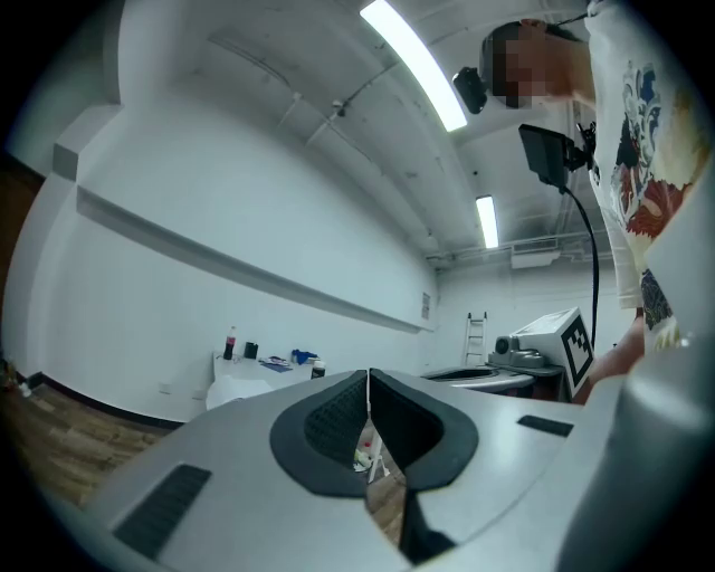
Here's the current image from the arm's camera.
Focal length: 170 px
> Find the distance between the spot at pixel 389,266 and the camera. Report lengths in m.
Around 2.579 m
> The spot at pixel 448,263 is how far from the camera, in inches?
Around 144.2 in
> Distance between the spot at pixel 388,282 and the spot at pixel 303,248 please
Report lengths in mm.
Around 1381 mm
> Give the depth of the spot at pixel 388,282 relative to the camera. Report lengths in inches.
Around 99.1 in
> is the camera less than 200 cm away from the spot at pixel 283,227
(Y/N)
Y
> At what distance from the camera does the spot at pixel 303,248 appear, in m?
Around 1.582 m
